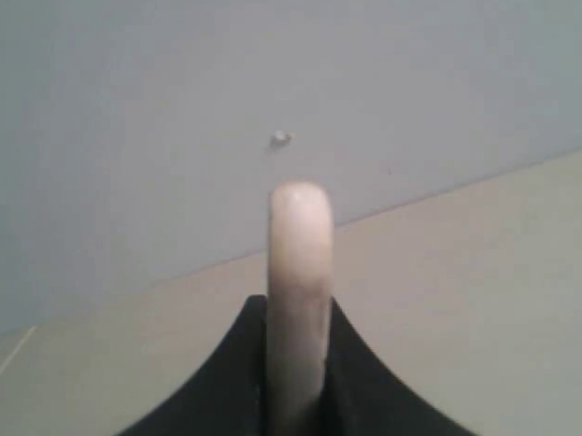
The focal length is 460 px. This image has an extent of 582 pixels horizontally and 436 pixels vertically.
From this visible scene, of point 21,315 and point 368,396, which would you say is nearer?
point 368,396

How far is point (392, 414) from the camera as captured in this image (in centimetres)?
6.9

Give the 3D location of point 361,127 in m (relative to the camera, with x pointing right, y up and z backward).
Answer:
(0.068, 0.088, -0.442)

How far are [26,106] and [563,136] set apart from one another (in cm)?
53.1

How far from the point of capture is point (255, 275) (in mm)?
524

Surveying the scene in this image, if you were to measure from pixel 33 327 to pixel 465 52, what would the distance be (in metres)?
0.710

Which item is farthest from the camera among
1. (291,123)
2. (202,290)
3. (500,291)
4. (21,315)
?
(21,315)

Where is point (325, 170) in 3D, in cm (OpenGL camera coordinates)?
(3.6, 5.0, -47.6)

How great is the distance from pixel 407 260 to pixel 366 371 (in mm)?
350

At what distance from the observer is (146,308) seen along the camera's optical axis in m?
0.594

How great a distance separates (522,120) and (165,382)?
41.6 cm

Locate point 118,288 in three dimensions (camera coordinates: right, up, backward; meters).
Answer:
(-0.237, -0.097, -0.637)

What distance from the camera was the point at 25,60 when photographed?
45.3 centimetres

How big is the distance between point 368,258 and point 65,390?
0.379m

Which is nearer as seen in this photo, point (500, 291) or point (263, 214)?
point (500, 291)

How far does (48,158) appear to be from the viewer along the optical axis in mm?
520

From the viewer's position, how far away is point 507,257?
0.368 metres

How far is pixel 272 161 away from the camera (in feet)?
1.570

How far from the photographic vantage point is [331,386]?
8.3cm

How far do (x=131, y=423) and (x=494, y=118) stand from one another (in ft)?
1.432

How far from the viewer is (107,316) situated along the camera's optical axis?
24.78 inches

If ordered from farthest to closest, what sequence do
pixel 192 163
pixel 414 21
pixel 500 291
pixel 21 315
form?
pixel 21 315
pixel 192 163
pixel 414 21
pixel 500 291

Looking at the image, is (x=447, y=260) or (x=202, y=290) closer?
(x=447, y=260)
